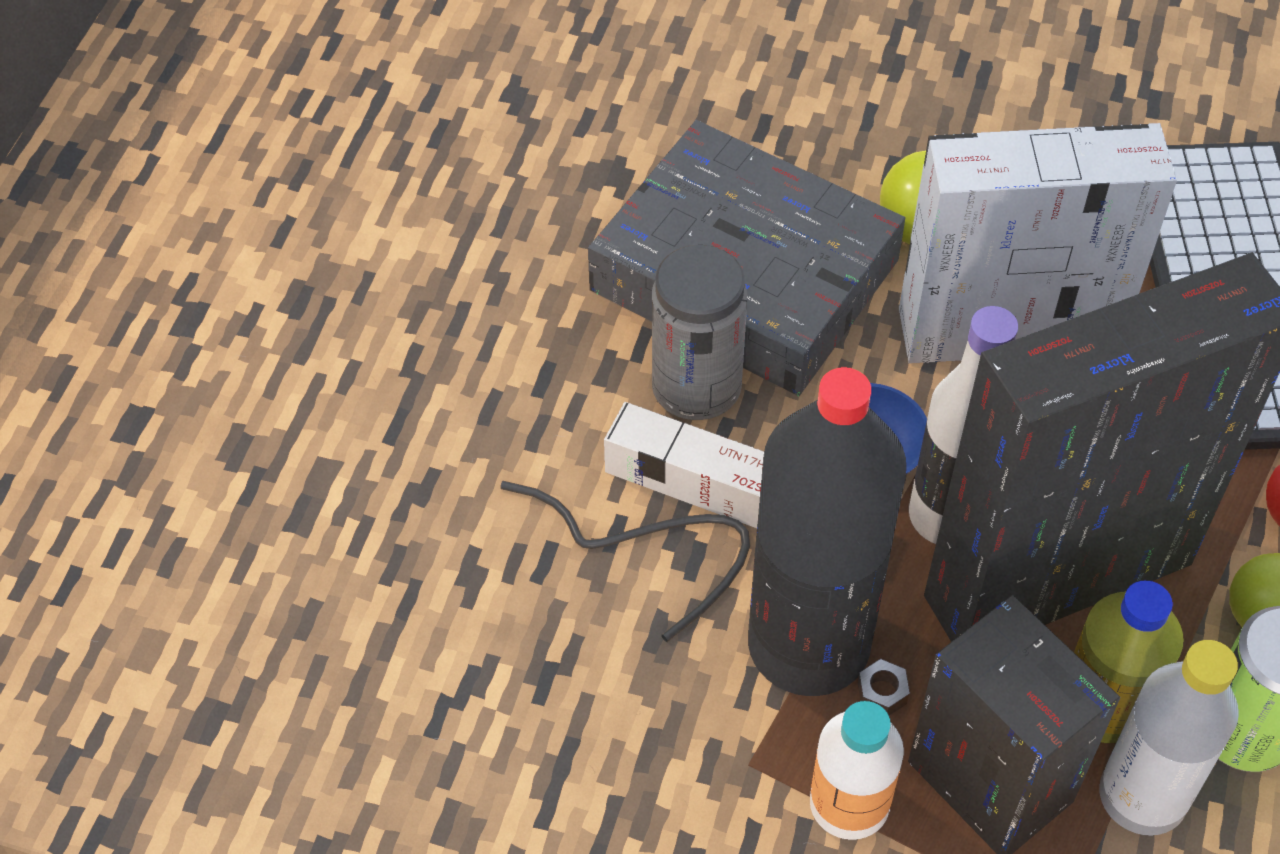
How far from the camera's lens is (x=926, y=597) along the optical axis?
1.399 meters

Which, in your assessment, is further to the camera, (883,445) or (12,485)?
(12,485)

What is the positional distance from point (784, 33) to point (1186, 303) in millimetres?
649

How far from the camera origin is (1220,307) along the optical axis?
3.853ft

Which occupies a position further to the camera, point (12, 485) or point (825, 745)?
point (12, 485)

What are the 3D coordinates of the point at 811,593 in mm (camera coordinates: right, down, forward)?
(110, 106, 1240)

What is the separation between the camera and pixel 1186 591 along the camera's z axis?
140.5 cm

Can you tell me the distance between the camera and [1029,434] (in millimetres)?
1140

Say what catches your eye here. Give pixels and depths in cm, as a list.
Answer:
- jar (698, 332): 139.5 cm

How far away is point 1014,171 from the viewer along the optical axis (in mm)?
1363

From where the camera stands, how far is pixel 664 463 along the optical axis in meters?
1.421

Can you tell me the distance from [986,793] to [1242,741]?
0.608ft

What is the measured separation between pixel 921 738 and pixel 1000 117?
0.620 m

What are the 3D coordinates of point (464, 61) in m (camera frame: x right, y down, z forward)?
(-0.155, -0.322, 1.710)

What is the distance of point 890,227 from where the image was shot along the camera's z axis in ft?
5.016

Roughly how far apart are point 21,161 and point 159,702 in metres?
0.540

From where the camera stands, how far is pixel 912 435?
146.9 centimetres

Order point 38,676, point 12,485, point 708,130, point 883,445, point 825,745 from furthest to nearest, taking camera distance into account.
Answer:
point 708,130 → point 12,485 → point 38,676 → point 825,745 → point 883,445
